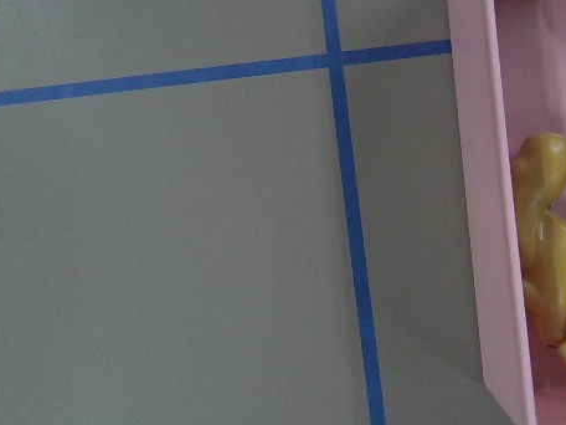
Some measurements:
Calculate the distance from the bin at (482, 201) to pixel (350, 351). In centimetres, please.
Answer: 13.3 cm
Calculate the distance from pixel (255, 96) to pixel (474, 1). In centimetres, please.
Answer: 15.5 cm
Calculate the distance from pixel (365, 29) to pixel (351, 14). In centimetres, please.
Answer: 1.4 cm
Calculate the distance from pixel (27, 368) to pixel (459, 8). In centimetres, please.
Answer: 37.3 cm
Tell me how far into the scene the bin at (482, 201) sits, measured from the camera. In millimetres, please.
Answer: 347 mm
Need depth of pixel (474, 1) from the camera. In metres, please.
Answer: 0.321 m
